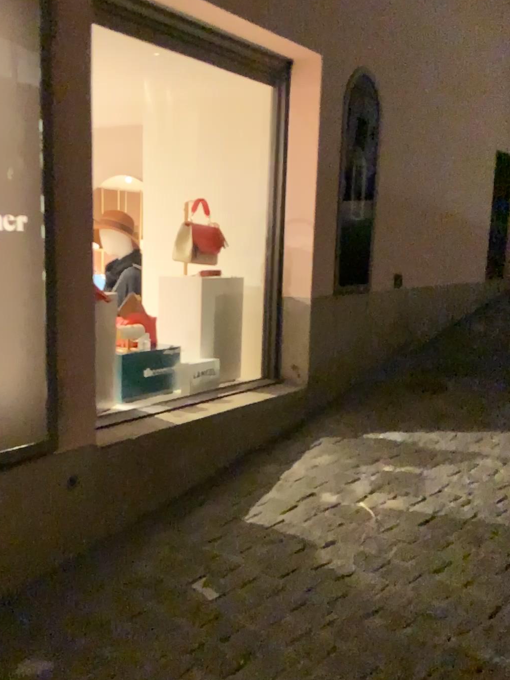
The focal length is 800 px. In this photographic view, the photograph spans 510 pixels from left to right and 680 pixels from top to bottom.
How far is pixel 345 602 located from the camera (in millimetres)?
2200

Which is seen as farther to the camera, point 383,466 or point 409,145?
point 409,145

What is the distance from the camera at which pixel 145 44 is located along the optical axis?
9.91 feet

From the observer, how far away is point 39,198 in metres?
2.27

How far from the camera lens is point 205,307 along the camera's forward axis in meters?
3.71

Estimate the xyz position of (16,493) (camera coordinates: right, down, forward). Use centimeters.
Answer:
(-69, 44, 227)

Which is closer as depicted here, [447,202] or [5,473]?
[5,473]

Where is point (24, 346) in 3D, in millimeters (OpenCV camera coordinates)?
(-658, 16, 2253)

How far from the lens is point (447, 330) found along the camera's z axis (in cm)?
501

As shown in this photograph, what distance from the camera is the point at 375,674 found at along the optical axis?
6.19 ft

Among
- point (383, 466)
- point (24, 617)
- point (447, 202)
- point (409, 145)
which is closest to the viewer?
point (24, 617)

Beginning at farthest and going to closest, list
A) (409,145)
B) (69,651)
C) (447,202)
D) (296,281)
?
(447,202) → (409,145) → (296,281) → (69,651)

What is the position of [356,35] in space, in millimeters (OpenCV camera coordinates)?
(483, -1447, 3890)

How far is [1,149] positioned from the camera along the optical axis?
2.12m

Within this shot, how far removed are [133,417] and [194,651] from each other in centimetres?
108

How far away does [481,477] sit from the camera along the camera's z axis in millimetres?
2997

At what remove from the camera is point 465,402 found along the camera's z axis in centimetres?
389

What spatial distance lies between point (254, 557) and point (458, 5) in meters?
3.94

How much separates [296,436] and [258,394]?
0.91 ft

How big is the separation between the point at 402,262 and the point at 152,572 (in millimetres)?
2756

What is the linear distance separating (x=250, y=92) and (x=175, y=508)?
2.04 meters

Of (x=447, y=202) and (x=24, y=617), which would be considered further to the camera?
(x=447, y=202)

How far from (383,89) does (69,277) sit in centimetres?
251
